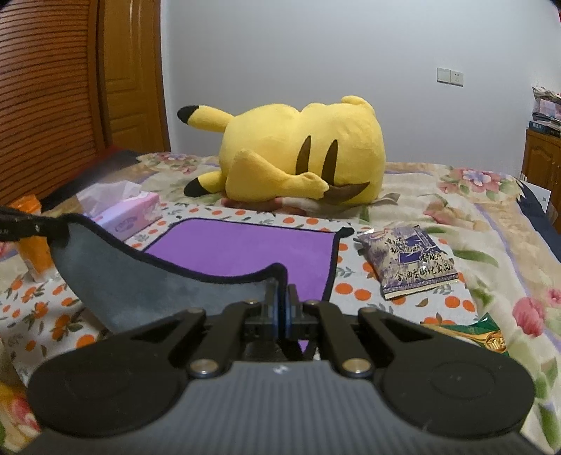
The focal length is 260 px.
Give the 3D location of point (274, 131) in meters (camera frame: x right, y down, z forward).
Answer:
(-0.015, -0.209, 0.524)

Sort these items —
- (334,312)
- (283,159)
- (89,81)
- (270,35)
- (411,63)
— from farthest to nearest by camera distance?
(270,35), (411,63), (89,81), (283,159), (334,312)

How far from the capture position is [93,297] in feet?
0.611

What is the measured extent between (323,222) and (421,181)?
0.407m

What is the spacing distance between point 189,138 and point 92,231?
1.856 meters

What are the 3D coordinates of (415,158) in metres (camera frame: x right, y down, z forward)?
(0.805, -0.435, 1.378)

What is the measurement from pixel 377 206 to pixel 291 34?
135.6cm

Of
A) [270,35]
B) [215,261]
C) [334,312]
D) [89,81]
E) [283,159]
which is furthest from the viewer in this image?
[270,35]

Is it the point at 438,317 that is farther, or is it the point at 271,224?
the point at 271,224

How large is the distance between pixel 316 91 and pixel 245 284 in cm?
151.8

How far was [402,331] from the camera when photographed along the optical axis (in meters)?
0.072

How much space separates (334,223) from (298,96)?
1.286 meters

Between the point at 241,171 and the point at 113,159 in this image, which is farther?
the point at 113,159

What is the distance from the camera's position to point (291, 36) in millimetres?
1262

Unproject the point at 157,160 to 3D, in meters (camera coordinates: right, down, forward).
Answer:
(-0.478, -0.270, 0.896)

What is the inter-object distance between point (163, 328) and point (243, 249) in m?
0.305

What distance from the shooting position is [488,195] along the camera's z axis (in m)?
0.569

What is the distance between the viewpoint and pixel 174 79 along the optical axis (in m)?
1.626

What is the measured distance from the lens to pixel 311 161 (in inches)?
20.01

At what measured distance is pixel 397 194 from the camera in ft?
1.815

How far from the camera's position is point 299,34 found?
124.3cm

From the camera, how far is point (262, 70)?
1428mm

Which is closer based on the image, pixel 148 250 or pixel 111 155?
pixel 148 250
